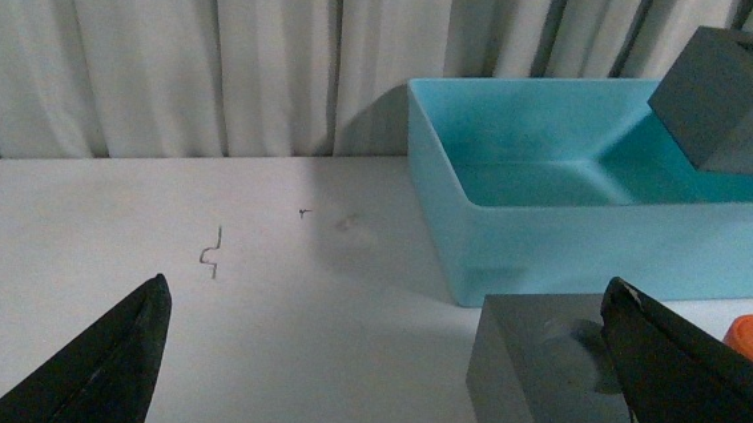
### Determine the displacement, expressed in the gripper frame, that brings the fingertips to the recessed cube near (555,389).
right 10.4 cm, down 15.4 cm, forward 9.4 cm

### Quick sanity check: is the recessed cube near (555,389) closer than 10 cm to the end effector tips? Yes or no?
no

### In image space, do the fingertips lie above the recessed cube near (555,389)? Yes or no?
yes

